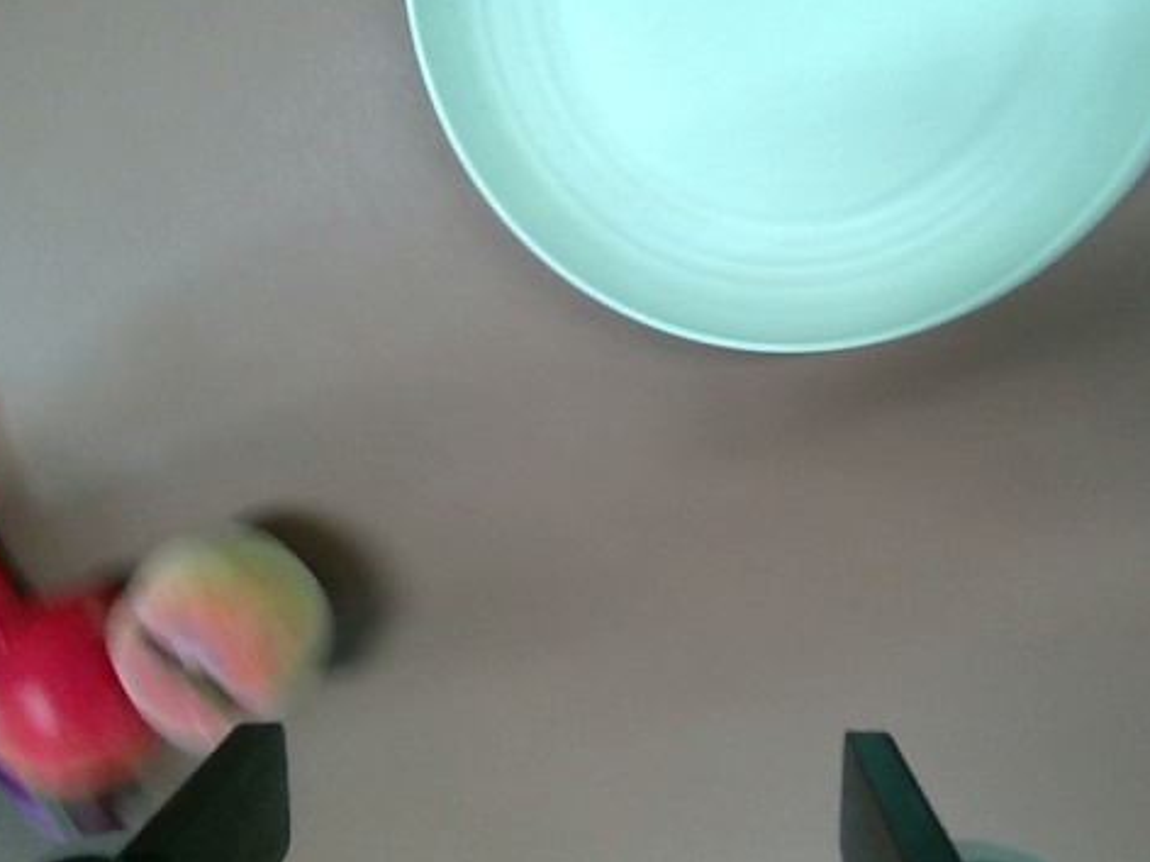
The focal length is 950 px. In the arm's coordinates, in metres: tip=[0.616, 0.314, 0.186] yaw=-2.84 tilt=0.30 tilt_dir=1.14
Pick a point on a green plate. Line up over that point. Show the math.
Green plate: at (800, 84)
Where the gripper would land: (706, 399)
Error right in the image ≈ 0.028 m
Error up in the image ≈ 0.107 m
Image right, in the arm's axes = (cos(yaw), sin(yaw)) = (cos(-2.84), sin(-2.84)) = (-0.955, -0.297)
Image up, in the arm's axes = (-sin(yaw), cos(yaw)) = (0.297, -0.955)
Move = error right × image right + error up × image up = 0.028 × (-0.955, -0.297) + 0.107 × (0.297, -0.955) = (0.005, -0.111) m
Target = tip + move = (0.616, 0.314) + (0.005, -0.111) = (0.621, 0.203) m
Length of the move = √(0.005² + (-0.111)²) = 0.111 m
Lined up to begin with (within 0.02 m)? 0.111 ≥ 0.02, so no
